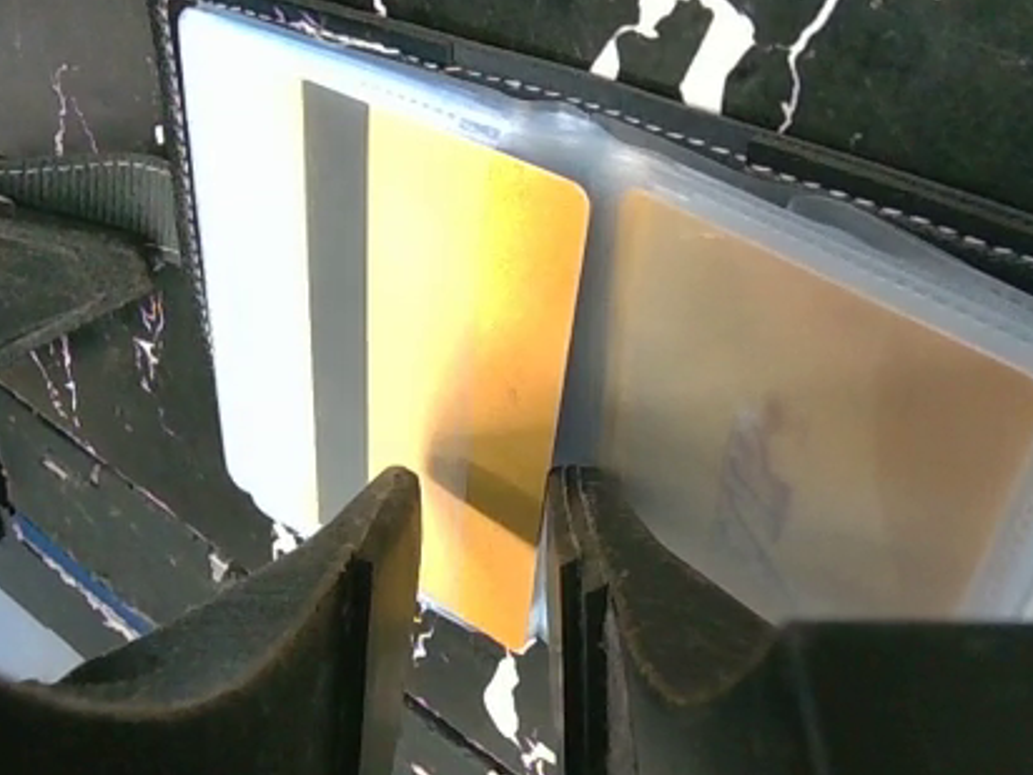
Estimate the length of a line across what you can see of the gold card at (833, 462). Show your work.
Real span ~ 5.1 cm
Endpoints: (607, 357), (996, 538)
Span in pixels = sqrt((996 - 607)**2 + (538 - 357)**2) = 429 px
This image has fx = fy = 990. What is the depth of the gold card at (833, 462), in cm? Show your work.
Distance = focal length * real span / span in pixels = 990 * 5.1 / 429 = 11.8 cm
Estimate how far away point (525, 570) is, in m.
0.155
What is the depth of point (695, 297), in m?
0.118
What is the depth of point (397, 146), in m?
0.133
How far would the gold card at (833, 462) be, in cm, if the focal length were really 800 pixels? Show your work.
Distance = focal length * real span / span in pixels = 800 * 5.1 / 429 = 9.5 cm
